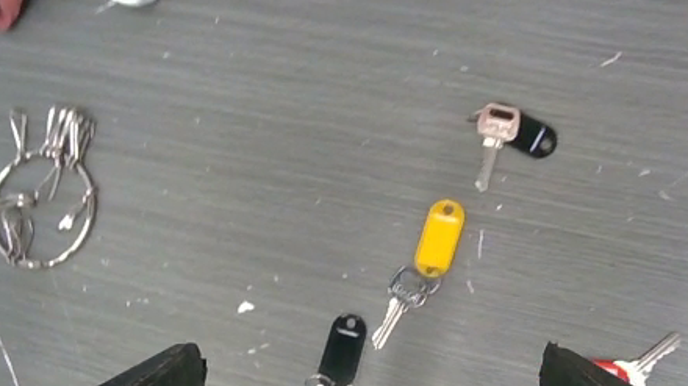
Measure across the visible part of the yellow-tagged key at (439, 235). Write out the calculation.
Actual size ~ 4.9 cm
Edges: (428, 277), (450, 200)
Size in the image = sqrt((450 - 428)**2 + (277 - 200)**2) = 80 px
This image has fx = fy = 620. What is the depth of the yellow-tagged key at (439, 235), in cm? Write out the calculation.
Distance from the camera = focal length * actual size / size in the image = 620 * 4.9 / 80 = 38.0 cm
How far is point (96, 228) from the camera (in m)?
0.417
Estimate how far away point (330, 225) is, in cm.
38.9
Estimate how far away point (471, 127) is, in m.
0.380
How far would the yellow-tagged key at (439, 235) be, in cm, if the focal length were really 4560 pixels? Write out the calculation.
Distance from the camera = focal length * actual size / size in the image = 4560 * 4.9 / 80 = 279.3 cm
